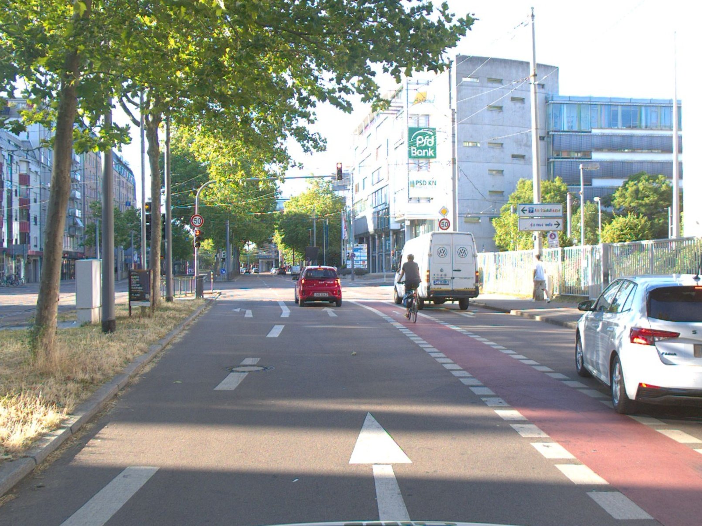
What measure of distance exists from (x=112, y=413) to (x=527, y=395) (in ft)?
15.1

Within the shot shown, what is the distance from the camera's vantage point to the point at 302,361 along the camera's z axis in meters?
11.1

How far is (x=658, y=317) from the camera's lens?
6.90m

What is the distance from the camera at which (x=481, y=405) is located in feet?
25.3

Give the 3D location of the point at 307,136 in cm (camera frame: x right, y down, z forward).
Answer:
(-128, -355, 2089)

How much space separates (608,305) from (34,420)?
681 centimetres

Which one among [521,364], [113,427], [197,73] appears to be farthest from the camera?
[521,364]

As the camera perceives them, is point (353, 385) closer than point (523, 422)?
No

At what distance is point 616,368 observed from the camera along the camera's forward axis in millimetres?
7661

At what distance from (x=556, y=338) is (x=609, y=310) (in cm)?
632

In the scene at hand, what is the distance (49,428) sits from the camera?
20.1 ft

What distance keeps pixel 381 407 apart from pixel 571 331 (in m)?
10.4

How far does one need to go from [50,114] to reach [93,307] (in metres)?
6.97

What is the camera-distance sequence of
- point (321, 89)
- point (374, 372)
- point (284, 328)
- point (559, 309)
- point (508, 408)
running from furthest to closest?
point (559, 309) > point (284, 328) > point (321, 89) > point (374, 372) > point (508, 408)

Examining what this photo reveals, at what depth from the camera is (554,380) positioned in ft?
30.7

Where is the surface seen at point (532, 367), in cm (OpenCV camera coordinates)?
(271, 149, 1056)

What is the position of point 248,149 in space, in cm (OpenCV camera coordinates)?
(-353, -375, 2448)

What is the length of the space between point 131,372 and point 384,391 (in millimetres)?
3493

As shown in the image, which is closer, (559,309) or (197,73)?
(197,73)

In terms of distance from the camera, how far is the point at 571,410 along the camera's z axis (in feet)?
24.7

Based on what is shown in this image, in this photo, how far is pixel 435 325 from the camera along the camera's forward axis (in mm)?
17915

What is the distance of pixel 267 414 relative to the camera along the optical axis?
23.9ft

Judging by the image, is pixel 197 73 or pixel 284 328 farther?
pixel 284 328
